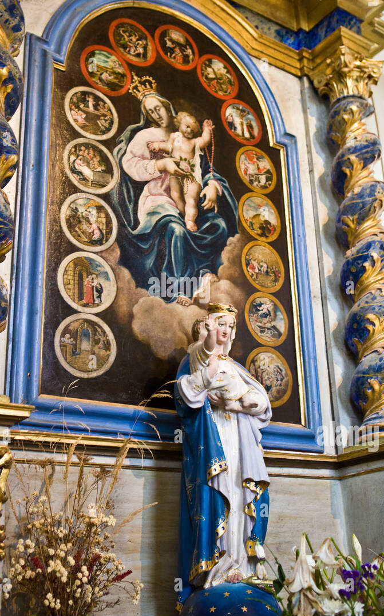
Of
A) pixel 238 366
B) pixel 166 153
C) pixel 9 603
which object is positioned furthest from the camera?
pixel 166 153

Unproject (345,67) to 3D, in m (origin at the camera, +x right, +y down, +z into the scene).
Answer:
(1.36, -2.13, 6.41)

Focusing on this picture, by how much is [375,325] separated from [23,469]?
2.92 m

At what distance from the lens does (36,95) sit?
15.8ft

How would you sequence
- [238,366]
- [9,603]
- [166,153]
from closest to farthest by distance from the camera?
[9,603], [238,366], [166,153]

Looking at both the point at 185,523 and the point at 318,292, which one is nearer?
the point at 185,523

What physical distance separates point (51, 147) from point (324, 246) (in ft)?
8.04

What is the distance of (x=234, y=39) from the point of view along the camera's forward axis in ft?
20.6

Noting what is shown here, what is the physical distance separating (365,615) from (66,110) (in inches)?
159

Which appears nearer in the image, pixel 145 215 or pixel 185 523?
pixel 185 523

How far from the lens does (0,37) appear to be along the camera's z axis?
4398 mm

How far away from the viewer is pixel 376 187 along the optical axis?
5.92 metres

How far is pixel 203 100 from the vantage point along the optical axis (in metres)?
5.84

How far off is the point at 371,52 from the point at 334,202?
1.67 meters

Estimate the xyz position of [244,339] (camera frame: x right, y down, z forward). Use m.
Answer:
(0.38, 0.23, 5.21)

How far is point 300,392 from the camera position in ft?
17.6

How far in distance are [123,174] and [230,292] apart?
115cm

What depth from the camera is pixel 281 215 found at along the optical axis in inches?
233

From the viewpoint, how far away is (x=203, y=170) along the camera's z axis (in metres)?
5.56

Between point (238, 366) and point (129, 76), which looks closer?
point (238, 366)

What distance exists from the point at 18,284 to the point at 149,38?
2532 millimetres

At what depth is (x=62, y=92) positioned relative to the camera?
16.4 ft

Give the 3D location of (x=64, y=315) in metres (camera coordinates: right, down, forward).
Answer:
(-0.78, 0.04, 4.41)
